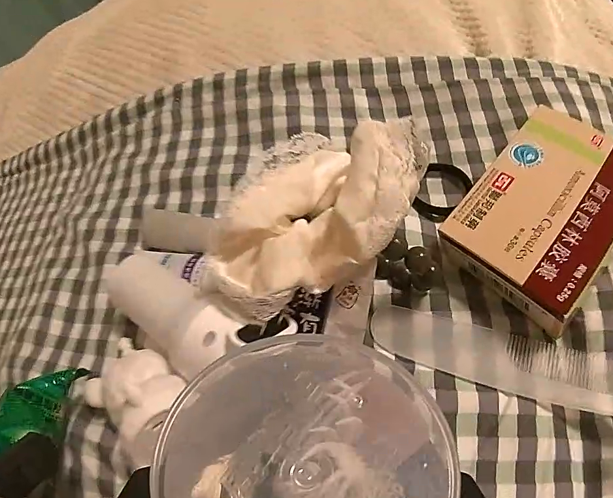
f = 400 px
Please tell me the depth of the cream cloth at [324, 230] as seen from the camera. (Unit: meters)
0.149
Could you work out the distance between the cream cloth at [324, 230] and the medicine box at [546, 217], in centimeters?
9.7
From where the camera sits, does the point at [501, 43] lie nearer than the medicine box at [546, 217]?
no
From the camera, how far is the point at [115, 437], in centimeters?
16.6
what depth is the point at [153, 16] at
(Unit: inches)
13.7
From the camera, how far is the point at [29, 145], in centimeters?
35.7
